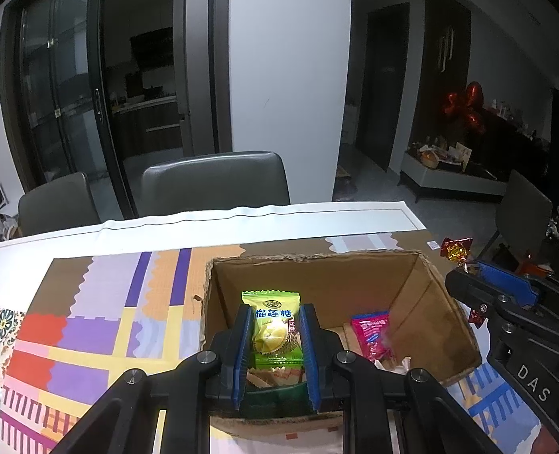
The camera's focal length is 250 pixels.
the patterned cloth @ <91, 297>–pixel <178, 81> distance - 131.2 centimeters
pixel <117, 183>–pixel <217, 207> distance - 114.7 centimeters
pixel <466, 358>–pixel <286, 453> distance - 21.8 centimeters
pixel <152, 205>–pixel <148, 98> distance - 313.3 centimeters
pixel <117, 183> depth estimate - 130.0 centimeters
lens-to-pixel <148, 98> distance - 269.7 centimeters
viewer distance to the patterned cloth @ <91, 297> - 34.6 centimeters
pixel <217, 207> depth estimate - 59.2 centimeters
